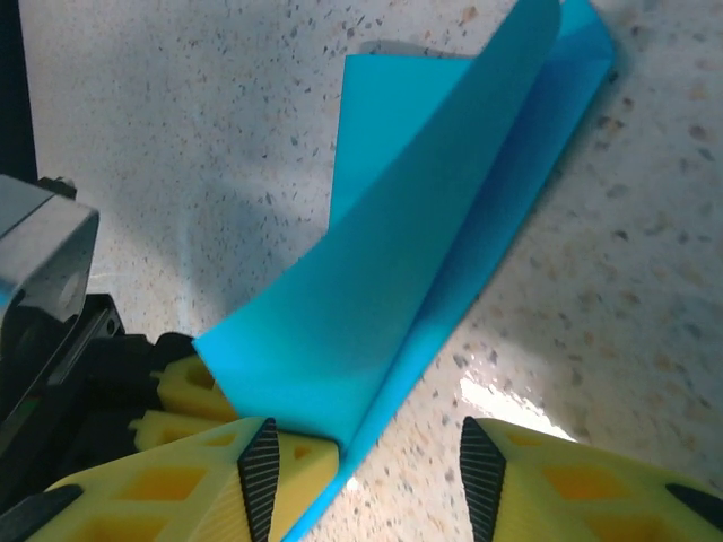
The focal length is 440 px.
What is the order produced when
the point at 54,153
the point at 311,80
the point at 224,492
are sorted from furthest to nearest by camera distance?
the point at 54,153, the point at 311,80, the point at 224,492

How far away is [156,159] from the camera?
0.250 m

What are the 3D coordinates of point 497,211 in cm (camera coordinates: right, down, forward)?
(3.0, -1.4, 10.0)

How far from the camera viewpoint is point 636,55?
7.8cm

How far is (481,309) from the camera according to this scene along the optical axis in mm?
108

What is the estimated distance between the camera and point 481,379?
0.111 meters

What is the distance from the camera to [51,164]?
47.7cm

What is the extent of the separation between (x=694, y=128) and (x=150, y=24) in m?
0.255

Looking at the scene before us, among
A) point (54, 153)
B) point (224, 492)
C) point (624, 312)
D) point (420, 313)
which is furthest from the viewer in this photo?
point (54, 153)

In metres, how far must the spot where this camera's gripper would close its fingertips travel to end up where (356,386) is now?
0.029

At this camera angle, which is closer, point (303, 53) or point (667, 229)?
point (667, 229)

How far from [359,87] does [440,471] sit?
0.367ft

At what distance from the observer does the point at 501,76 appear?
0.258 ft

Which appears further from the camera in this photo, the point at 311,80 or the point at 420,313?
the point at 311,80

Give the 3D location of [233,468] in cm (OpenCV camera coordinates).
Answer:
(-2.0, 3.0, 6.8)

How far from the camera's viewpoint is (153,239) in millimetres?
271

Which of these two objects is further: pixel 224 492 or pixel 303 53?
pixel 303 53

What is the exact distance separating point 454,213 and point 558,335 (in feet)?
0.114

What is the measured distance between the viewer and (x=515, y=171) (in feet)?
0.313

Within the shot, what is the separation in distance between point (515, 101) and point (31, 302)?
0.112m

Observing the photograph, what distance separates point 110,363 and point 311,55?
118mm

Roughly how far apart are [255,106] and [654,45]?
0.437ft

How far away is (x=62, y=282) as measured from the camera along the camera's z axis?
0.113 meters

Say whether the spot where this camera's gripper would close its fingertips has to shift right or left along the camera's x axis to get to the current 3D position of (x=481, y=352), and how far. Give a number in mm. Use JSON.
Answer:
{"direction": "right", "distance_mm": 28}

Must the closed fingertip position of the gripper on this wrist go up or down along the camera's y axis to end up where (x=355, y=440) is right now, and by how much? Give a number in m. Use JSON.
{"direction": "down", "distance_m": 0.020}

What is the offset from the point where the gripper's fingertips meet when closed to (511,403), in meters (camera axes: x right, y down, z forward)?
(0.034, -0.004, 0.012)

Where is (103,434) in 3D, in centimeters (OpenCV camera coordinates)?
(-7.4, 4.5, 12.5)
